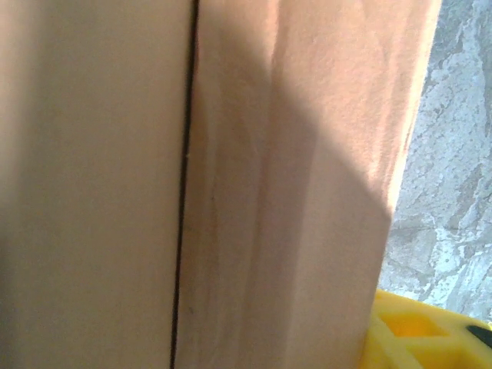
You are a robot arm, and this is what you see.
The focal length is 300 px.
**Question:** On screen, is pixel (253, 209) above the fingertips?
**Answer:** Yes

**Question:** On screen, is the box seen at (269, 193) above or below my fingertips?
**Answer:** Above

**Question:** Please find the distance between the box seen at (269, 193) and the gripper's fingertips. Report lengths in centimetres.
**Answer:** About 4.6 cm

